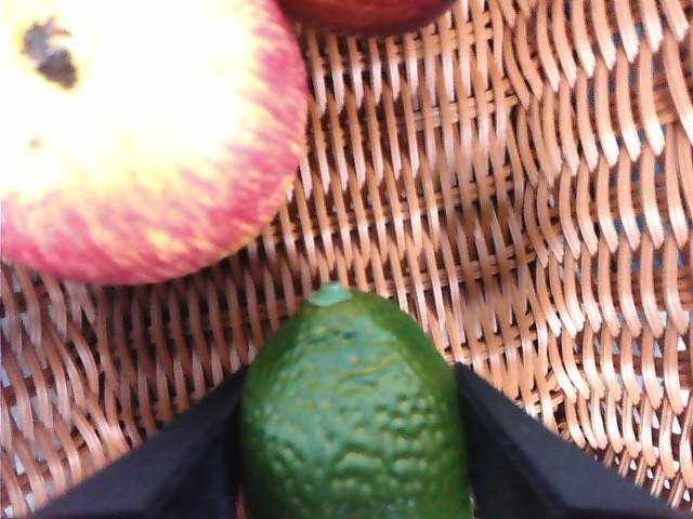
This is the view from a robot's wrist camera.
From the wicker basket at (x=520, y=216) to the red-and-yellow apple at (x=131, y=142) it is 11 cm.
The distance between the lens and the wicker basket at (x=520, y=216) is 15 cm.
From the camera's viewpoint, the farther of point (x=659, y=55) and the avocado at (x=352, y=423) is point (x=659, y=55).
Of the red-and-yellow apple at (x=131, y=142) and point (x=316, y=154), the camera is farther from point (x=316, y=154).
